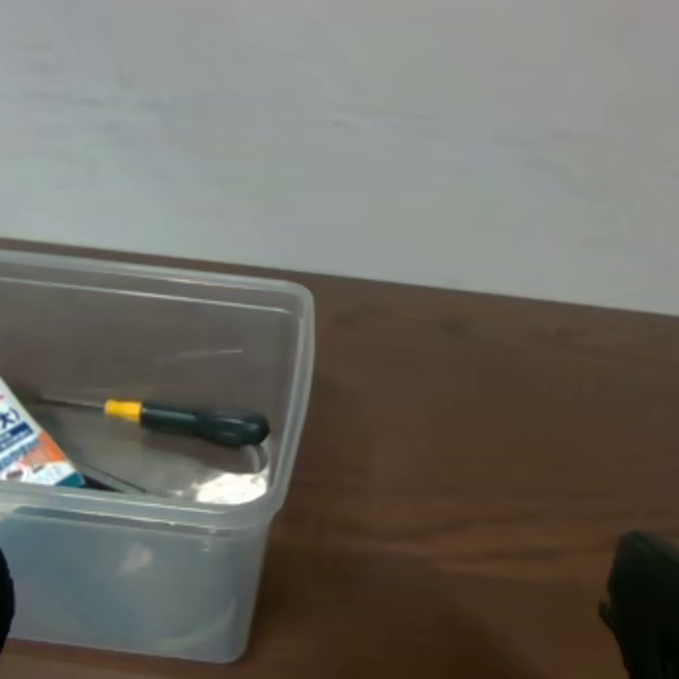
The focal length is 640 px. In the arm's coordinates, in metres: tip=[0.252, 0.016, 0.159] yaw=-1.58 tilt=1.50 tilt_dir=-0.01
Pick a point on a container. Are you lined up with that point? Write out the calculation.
Container: pixel (134, 563)
Spot straight below the gripper: below the image
Error right in the image ≈ -0.052 m
Error up in the image ≈ 0.094 m
Image right, in the arm's axes = (cos(yaw), sin(yaw)) = (cos(-1.58), sin(-1.58)) = (-0.009, -1.000)
Image up, in the arm's axes = (-sin(yaw), cos(yaw)) = (1.000, -0.009)
Move = error right · image right + error up · image up = -0.052 · (-0.009, -1.000) + 0.094 · (1.000, -0.009) = (0.094, 0.051) m
Goal = tip + move = (0.252, 0.016) + (0.094, 0.051) = (0.346, 0.067) m
Length of the move = √(0.094² + 0.051²) = 0.107 m
Lined up (within 0.02 m)? 0.107 ≥ 0.02, so no
